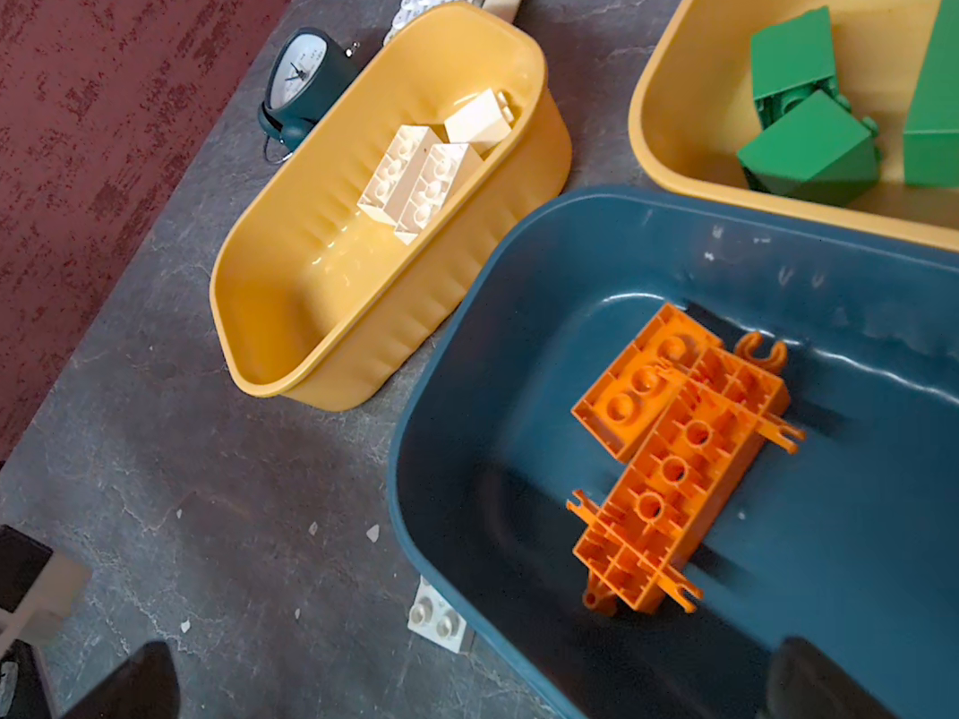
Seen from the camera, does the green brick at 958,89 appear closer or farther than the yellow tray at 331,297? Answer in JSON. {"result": "closer"}
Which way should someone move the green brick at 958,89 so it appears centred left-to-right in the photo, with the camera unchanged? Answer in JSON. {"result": "left"}
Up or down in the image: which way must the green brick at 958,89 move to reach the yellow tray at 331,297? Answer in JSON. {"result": "down"}
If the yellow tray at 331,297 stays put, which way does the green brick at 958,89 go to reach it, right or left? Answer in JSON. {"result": "left"}
